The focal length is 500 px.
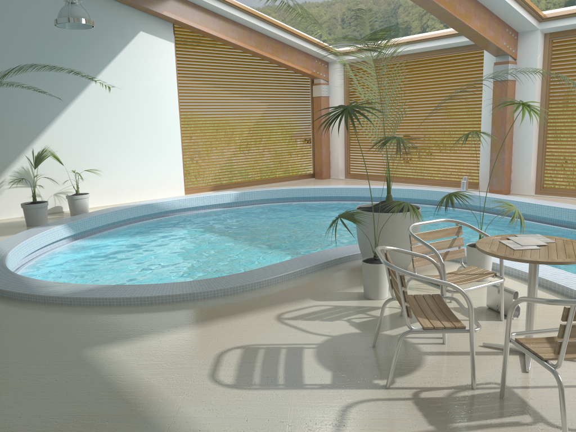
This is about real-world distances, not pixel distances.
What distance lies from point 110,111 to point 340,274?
22.3 ft

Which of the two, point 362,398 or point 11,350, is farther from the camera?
point 11,350

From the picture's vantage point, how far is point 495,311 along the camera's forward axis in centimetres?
397

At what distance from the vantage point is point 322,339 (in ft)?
11.7

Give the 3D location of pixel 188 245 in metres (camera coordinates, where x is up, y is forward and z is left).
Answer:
(-0.45, 7.62, 1.53)

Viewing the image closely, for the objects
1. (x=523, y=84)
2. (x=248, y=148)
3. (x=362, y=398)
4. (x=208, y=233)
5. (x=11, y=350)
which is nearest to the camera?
(x=362, y=398)

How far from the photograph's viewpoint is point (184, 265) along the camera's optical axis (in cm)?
652

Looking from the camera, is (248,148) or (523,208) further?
(248,148)

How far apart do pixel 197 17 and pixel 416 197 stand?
5.95 metres

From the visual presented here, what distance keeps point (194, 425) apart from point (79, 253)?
5.44m

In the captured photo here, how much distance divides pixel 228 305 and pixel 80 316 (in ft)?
4.02

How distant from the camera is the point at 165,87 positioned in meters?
10.5

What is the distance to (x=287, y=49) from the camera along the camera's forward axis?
12.1 m

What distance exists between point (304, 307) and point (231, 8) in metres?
8.35

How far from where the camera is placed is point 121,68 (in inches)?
389

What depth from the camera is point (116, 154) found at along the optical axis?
32.8ft

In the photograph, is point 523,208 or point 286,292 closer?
point 286,292

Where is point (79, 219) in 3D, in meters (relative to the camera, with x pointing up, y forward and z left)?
(-0.06, 8.21, 3.44)

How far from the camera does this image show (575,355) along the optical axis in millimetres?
2461

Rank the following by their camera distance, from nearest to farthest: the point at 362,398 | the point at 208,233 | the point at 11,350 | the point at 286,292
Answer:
the point at 362,398
the point at 11,350
the point at 286,292
the point at 208,233

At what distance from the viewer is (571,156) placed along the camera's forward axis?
30.8ft

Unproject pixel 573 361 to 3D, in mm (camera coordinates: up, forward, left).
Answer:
(-916, 3130, -1791)

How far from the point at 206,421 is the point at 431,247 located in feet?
6.27
